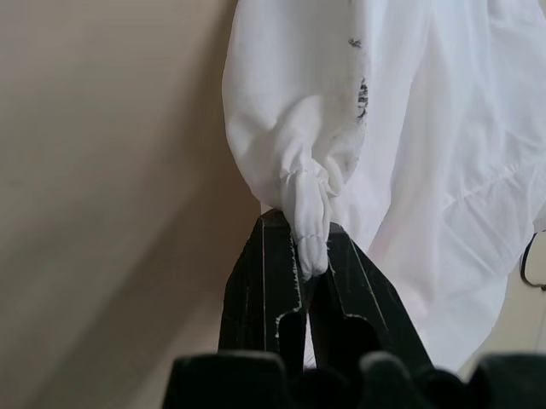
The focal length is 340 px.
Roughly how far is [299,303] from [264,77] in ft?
0.197

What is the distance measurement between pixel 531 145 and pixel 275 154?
220 mm

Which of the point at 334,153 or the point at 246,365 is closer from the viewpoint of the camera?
the point at 246,365

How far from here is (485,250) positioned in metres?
0.216

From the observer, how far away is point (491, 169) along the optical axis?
0.206m

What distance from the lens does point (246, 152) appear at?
3.53 inches

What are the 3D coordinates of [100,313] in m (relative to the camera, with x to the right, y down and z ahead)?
(-0.060, 0.040, 0.119)

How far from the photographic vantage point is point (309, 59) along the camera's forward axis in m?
0.091

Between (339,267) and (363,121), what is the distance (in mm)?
41

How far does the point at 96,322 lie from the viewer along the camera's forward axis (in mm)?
120

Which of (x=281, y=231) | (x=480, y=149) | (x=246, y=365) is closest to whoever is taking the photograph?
(x=246, y=365)

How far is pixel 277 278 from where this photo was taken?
63 mm

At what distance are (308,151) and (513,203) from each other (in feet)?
0.672

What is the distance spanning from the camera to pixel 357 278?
0.066 m

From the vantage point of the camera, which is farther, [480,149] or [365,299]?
[480,149]

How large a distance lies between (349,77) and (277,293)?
0.060m

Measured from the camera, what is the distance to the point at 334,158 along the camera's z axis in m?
0.086

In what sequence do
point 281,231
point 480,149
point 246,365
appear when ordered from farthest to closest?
point 480,149, point 281,231, point 246,365

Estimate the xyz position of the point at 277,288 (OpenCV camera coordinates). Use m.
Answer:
(0.002, 0.016, 0.062)

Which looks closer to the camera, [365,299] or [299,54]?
[365,299]

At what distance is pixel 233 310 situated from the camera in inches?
2.42

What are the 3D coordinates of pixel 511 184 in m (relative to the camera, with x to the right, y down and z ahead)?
(0.158, -0.012, 0.216)
